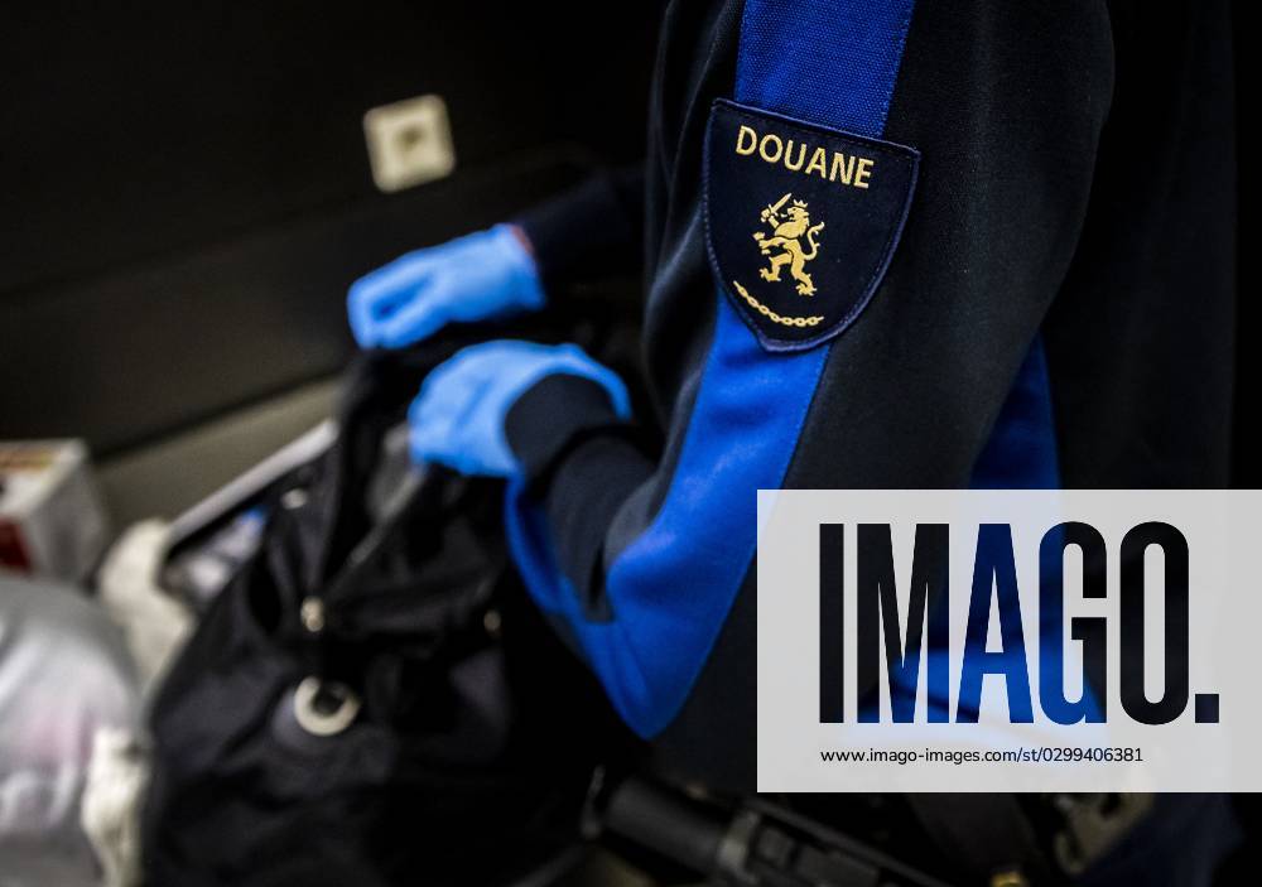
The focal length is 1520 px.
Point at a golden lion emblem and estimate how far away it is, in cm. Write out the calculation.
Location: (789, 241)
Opposite edges: (783, 197), (799, 293)
Size in pixels = √((799 − 783)² + (293 − 197)²) = 97 px
Physical size ≈ 4.1 cm
Depth = focal length × physical size ÷ size in pixels = 1520 × 4.1 ÷ 97 = 64.2 cm
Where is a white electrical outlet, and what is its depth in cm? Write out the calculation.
Location: (409, 143)
Opposite edges: (380, 188), (439, 96)
Size in pixels = √((439 − 380)² + (188 − 96)²) = 109 px
Physical size ≈ 9.0 cm
Depth = focal length × physical size ÷ size in pixels = 1520 × 9.0 ÷ 109 = 125.5 cm
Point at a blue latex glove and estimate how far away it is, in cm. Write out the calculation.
Location: (489, 398)
Opposite edges: (410, 438), (589, 357)
Size in pixels = √((589 − 410)² + (438 − 357)²) = 196 px
Physical size ≈ 11.5 cm
Depth = focal length × physical size ÷ size in pixels = 1520 × 11.5 ÷ 196 = 89.2 cm
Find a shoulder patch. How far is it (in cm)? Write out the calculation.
Location: (800, 220)
Opposite edges: (783, 116), (820, 341)
Size in pixels = √((820 − 783)² + (341 − 116)²) = 228 px
Physical size ≈ 9.5 cm
Depth = focal length × physical size ÷ size in pixels = 1520 × 9.5 ÷ 228 = 63.3 cm
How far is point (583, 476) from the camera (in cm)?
77.5
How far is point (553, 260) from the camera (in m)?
1.010
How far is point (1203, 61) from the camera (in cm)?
66.7
